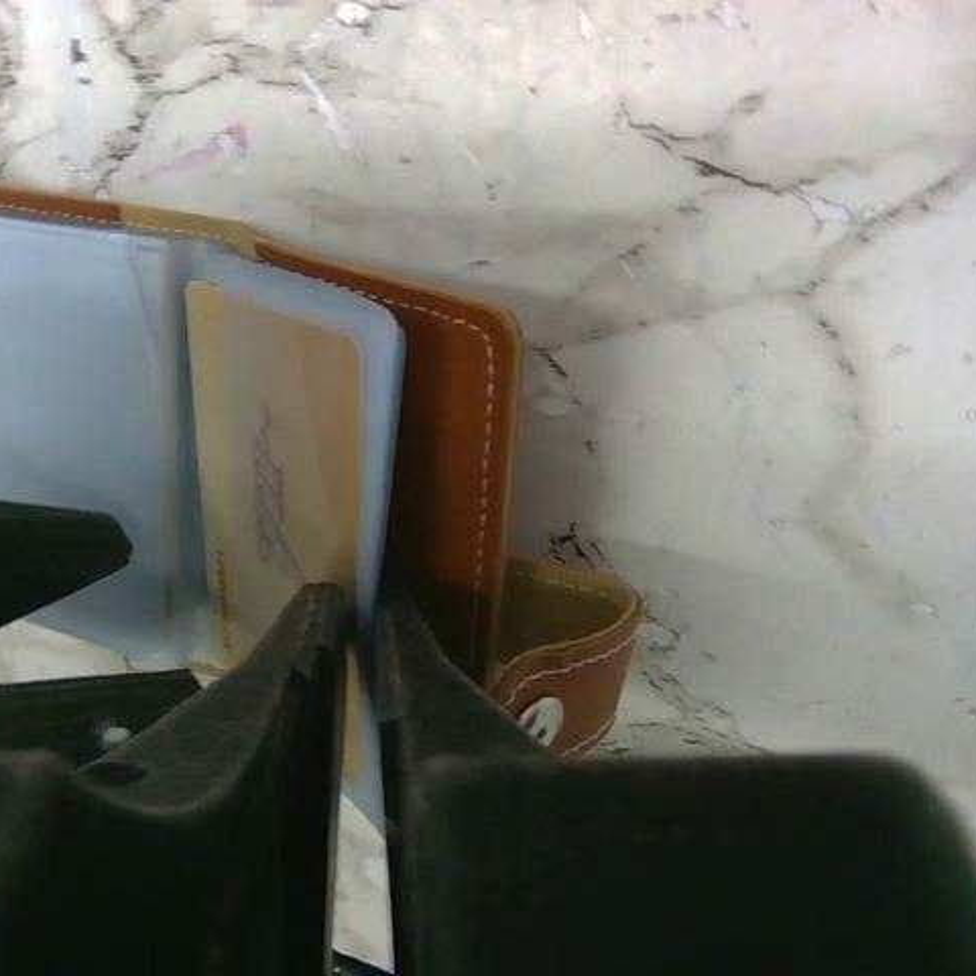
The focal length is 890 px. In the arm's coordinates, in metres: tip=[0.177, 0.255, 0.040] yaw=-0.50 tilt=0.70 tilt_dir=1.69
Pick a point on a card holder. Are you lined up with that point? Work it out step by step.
Card holder: at (533, 619)
Where the gripper would land if lowered vertically: (429, 548)
Error right in the image ≈ 0.026 m
Error up in the image ≈ -0.003 m
Image right, in the arm's axes = (cos(yaw), sin(yaw)) = (cos(-0.50), sin(-0.50)) = (0.878, -0.479)
Image up, in the arm's axes = (-sin(yaw), cos(yaw)) = (0.479, 0.878)
Move = error right · image right + error up · image up = 0.026 · (0.878, -0.479) + (-0.003) · (0.479, 0.878) = (0.021, -0.015) m
Goal = tip + move = (0.177, 0.255) + (0.021, -0.015) = (0.198, 0.240) m
Length of the move = √(0.021² + (-0.015)²) = 0.026 m
Lined up (within 0.02 m)? 0.026 ≥ 0.02, so no
